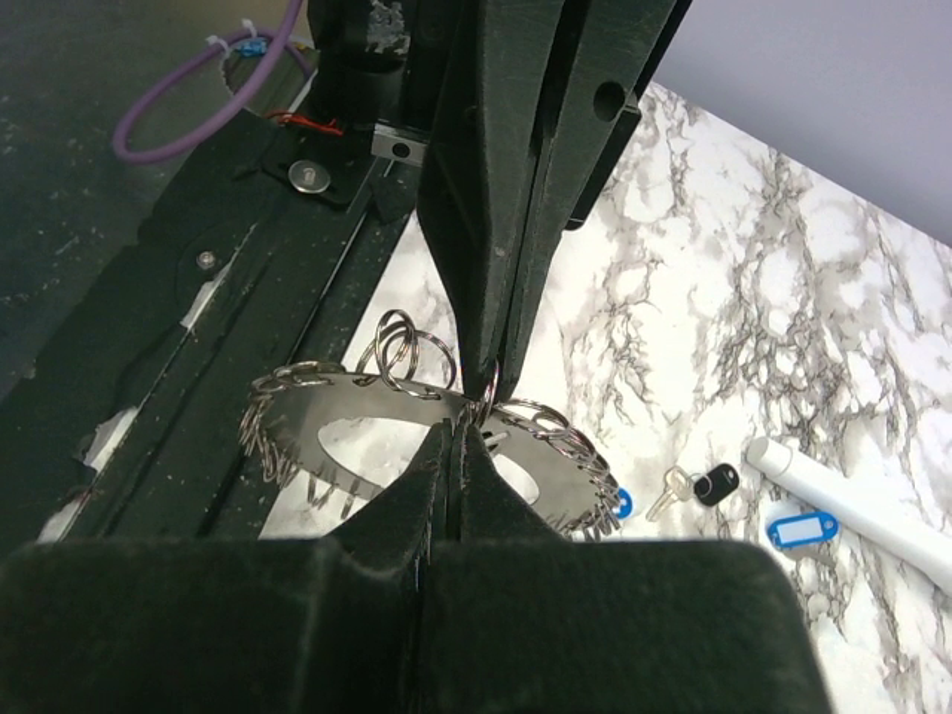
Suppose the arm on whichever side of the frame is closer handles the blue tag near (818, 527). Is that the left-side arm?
No
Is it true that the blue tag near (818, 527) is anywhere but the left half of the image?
Yes
